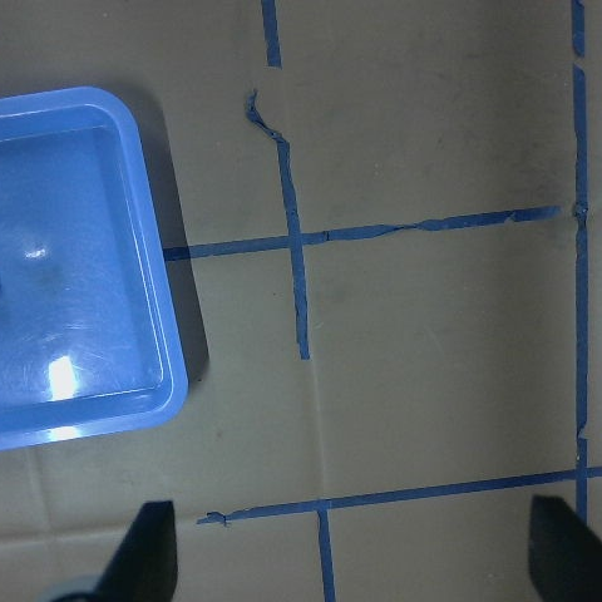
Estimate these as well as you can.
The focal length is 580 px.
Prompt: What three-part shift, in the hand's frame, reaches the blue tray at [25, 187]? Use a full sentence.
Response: Your fingertips get to the blue tray if you move the hand 23.3cm to the left, 11.3cm up and 31.0cm forward.

